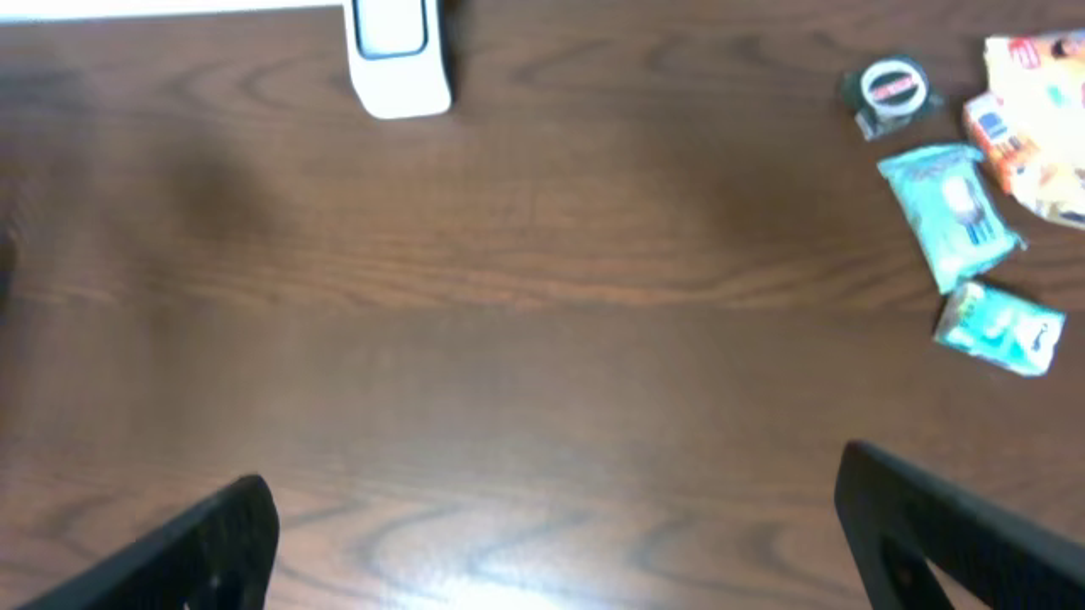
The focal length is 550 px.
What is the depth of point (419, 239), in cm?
53.7
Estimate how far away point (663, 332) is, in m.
0.490
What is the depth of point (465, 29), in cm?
59.2
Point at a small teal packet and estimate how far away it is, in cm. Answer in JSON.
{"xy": [967, 238], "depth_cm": 45.5}
